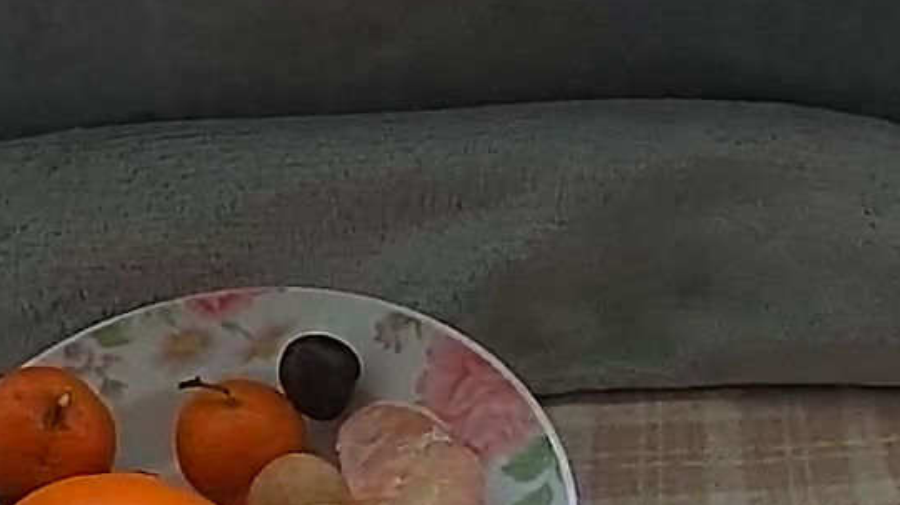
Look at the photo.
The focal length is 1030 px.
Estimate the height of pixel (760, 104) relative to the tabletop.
78 mm
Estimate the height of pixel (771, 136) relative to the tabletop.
74 mm
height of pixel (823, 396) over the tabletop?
0 mm
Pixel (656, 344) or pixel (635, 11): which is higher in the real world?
pixel (635, 11)
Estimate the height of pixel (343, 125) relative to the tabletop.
75 mm
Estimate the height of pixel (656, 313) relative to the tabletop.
25 mm
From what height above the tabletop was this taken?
232 mm
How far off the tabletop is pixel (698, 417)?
0 mm
